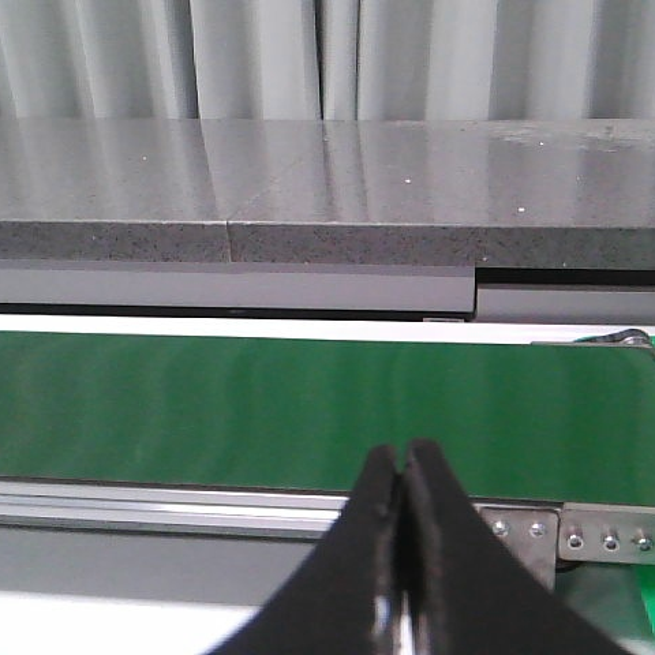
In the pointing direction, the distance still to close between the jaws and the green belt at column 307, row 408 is 0.227 meters.
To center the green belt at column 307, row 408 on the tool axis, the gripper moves 0.054 meters to the left and 0.108 meters down.
